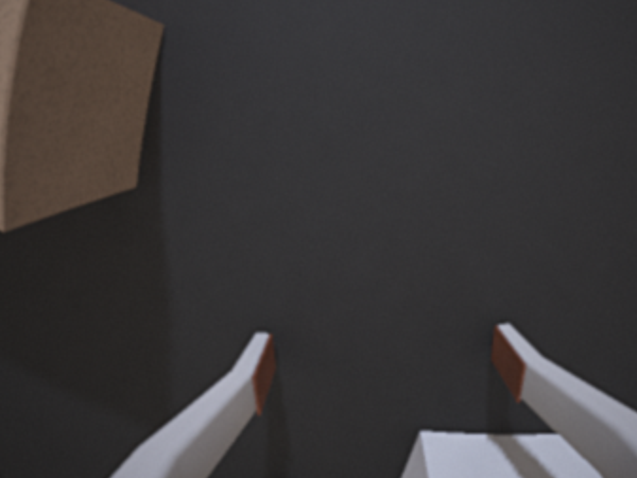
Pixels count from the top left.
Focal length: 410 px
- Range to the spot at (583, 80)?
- About 10.7 cm.
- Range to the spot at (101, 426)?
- About 16.9 cm.
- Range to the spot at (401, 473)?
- About 15.7 cm.
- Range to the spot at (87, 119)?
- About 9.3 cm.
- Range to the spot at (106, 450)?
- About 17.4 cm.
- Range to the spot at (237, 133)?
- About 12.3 cm.
